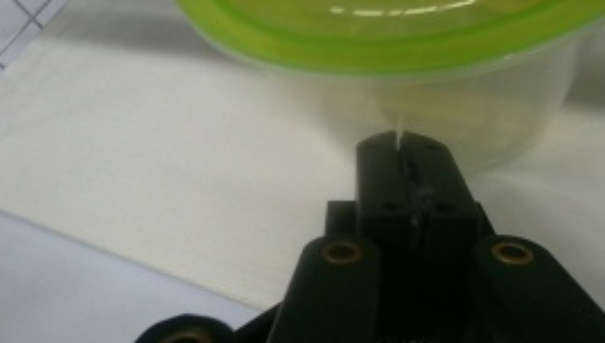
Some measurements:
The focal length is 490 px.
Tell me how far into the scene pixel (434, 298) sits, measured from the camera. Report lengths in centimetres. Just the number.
8.1
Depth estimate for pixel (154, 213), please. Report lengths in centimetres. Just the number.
15.6
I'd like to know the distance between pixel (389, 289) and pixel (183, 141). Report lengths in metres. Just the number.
0.107
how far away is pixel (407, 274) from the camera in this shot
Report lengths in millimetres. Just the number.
80
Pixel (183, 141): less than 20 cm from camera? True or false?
true
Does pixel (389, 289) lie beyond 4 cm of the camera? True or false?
true
